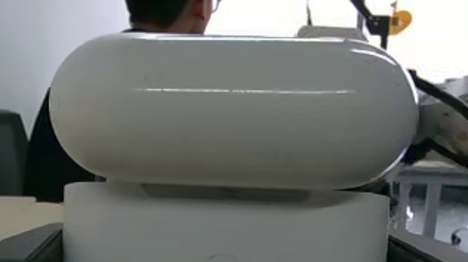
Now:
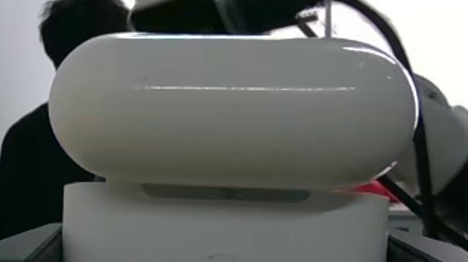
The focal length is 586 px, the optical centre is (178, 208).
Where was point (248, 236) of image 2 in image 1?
moved
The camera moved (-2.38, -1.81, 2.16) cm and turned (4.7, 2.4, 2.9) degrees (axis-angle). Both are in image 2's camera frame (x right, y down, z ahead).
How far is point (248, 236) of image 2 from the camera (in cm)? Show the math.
Same point in image 1: it moved, so can't triangulate
Depth by eye ≈ 8.6 cm
